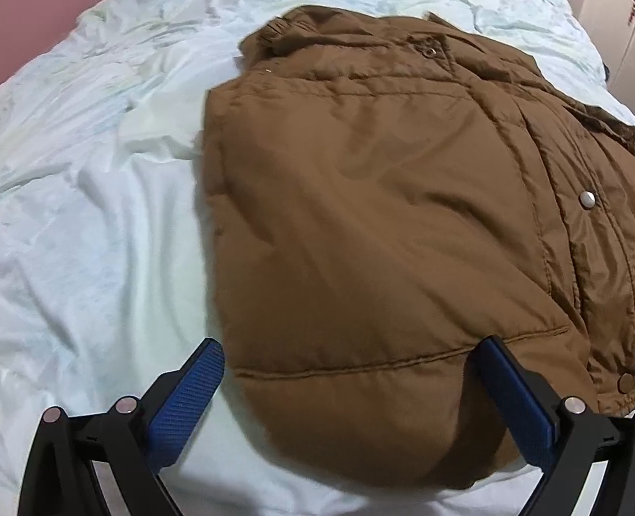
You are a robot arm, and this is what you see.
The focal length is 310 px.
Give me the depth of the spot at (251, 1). approximately 64.1 centimetres
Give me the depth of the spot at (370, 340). approximately 12.5 centimetres
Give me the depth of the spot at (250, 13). approximately 62.1 centimetres
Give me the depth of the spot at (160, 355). approximately 17.9 centimetres
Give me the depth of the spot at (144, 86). approximately 41.7 centimetres
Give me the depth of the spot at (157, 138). approximately 29.6 centimetres
